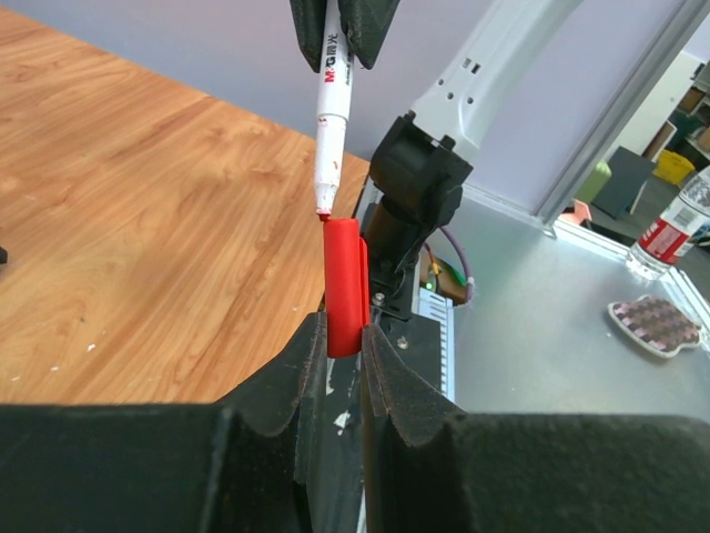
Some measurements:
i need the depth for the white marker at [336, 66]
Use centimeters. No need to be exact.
Around 14 centimeters.
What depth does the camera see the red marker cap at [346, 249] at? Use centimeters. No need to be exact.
14 centimeters, roughly.
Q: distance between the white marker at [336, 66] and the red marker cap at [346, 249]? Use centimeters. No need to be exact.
They're about 5 centimeters apart.
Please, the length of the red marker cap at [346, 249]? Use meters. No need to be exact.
0.04 meters end to end.
